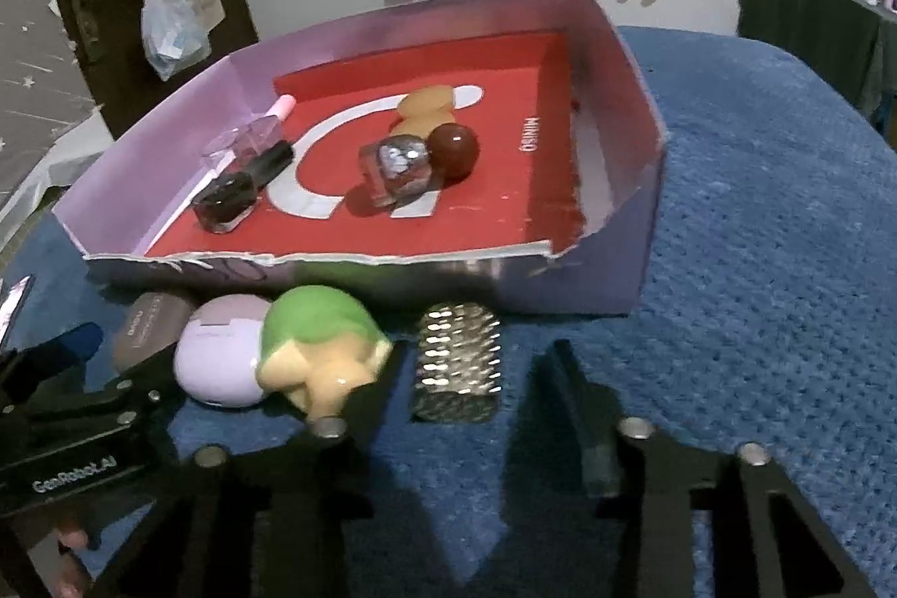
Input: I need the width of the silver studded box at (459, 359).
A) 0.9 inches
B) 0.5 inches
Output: A
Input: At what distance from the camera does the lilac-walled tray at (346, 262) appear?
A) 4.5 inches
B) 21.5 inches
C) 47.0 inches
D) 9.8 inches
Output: A
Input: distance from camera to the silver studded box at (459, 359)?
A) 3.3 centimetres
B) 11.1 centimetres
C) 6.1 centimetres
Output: B
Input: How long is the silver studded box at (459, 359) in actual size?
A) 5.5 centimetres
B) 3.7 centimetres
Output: B
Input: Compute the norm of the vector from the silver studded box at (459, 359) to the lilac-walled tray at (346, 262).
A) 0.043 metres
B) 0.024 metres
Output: A
